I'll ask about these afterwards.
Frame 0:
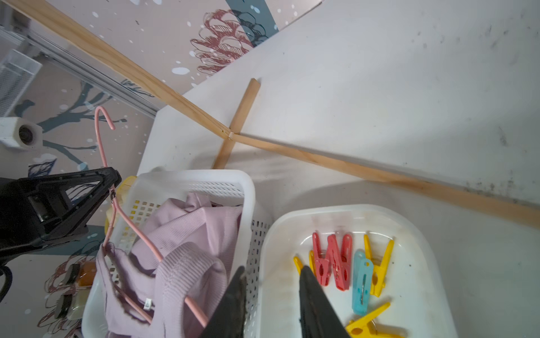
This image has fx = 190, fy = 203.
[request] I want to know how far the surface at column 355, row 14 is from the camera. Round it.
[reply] Approximately 35 centimeters
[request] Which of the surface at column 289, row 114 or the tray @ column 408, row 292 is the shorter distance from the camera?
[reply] The tray @ column 408, row 292
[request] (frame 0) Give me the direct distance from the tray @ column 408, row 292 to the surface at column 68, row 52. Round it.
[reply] Approximately 102 centimeters
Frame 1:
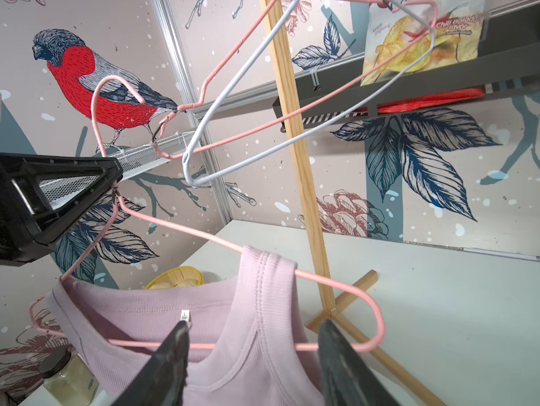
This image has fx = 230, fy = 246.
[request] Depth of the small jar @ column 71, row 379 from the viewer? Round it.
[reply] Approximately 38 centimeters
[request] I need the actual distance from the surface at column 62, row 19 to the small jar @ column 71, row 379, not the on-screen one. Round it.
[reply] Approximately 73 centimeters
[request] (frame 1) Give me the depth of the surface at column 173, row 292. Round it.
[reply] Approximately 24 centimeters
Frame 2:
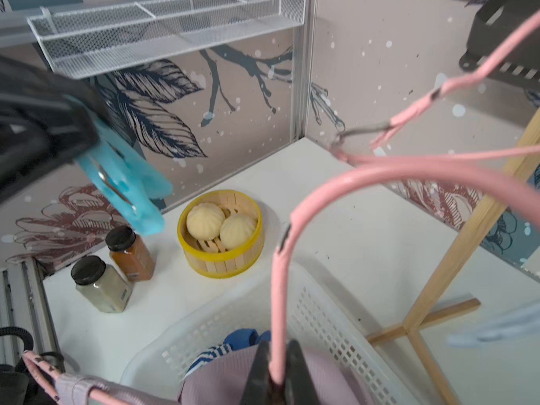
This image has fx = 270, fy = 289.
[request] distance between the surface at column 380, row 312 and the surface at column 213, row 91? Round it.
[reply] Approximately 56 centimeters
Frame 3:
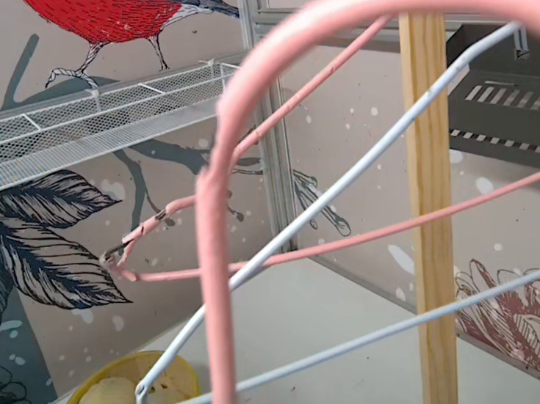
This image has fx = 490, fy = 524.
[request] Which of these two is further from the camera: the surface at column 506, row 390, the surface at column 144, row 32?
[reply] The surface at column 144, row 32
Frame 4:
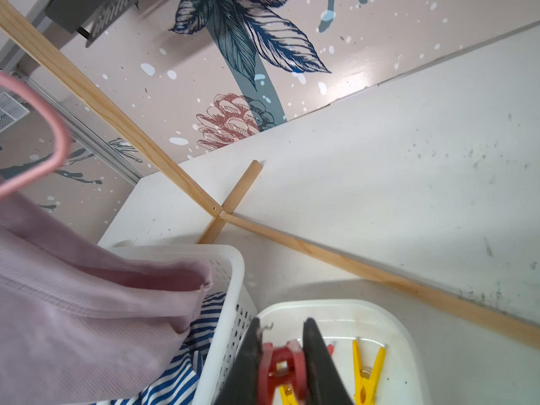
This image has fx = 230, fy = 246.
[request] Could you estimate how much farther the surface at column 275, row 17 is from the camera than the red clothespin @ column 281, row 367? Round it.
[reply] Approximately 40 centimeters
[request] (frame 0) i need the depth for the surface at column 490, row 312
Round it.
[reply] Approximately 16 centimeters
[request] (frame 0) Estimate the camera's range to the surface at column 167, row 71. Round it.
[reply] Approximately 67 centimeters
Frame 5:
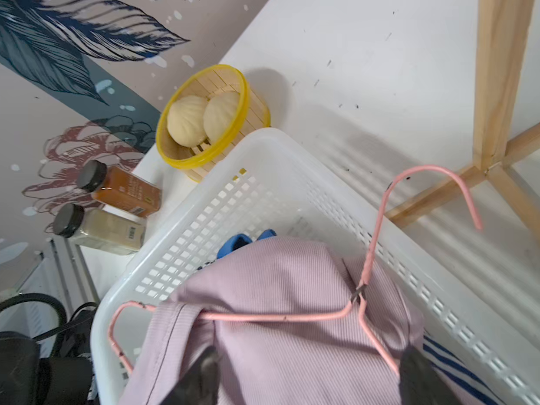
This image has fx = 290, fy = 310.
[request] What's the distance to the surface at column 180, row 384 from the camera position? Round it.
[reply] Approximately 8 centimeters
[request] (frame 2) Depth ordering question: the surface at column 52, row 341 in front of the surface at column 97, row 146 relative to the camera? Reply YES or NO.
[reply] NO
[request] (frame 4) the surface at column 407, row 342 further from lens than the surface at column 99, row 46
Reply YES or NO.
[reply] NO
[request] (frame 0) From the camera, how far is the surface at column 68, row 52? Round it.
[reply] Approximately 62 centimeters
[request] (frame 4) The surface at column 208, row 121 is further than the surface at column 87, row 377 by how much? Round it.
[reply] Approximately 50 centimeters
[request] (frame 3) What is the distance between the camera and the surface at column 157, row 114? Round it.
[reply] Approximately 73 centimeters
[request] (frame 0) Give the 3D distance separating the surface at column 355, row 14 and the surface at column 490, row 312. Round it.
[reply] Approximately 43 centimeters
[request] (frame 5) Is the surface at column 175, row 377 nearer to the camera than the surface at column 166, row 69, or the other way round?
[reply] The surface at column 175, row 377
